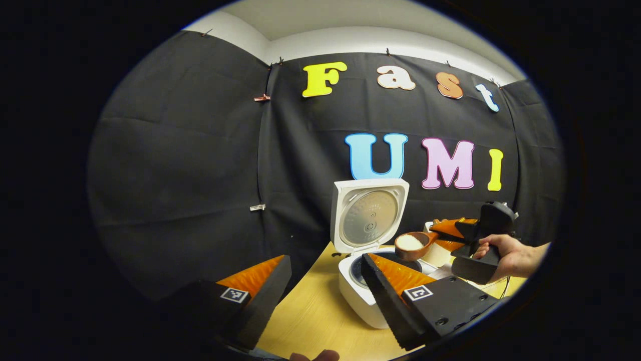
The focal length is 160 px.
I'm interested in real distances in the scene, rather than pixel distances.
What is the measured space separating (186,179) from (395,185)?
0.758 meters

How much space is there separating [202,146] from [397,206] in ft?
2.626

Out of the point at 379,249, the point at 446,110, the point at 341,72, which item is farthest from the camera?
the point at 341,72

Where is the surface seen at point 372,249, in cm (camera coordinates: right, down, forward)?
(16.9, 24.9, 46.9)

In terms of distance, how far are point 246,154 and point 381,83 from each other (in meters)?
0.914

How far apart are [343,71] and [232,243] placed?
1298 millimetres

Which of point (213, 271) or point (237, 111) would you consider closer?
point (213, 271)

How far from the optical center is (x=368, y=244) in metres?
0.461

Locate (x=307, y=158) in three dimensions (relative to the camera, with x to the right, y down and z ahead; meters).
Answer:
(-0.073, -0.150, 0.862)

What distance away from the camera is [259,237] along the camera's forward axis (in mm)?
849

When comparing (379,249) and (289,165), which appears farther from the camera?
(289,165)

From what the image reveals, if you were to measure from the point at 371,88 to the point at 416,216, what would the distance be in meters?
0.863

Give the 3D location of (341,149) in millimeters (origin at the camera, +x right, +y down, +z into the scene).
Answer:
(109, -200, 826)

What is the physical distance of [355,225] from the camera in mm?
422

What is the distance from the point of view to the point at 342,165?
834 millimetres

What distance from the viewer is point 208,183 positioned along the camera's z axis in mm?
580

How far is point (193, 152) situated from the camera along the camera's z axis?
1.643 feet

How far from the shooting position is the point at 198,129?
0.509 m

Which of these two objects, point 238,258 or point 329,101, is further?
point 329,101

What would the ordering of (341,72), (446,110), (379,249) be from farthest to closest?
(341,72) → (446,110) → (379,249)

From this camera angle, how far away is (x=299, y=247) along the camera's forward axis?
36.81 inches

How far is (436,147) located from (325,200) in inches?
27.60

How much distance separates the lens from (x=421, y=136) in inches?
27.93
